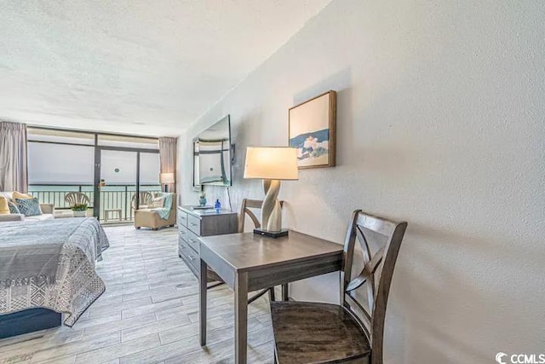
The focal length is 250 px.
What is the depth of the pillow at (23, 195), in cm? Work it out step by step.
Edges: (11, 196), (32, 196)
Physical span: about 39.4 cm
Span in the image = 32 - 11 = 21 px
Depth = focal length * physical span / span in the image = 250 * 39.4 / 21 = 469.0 cm
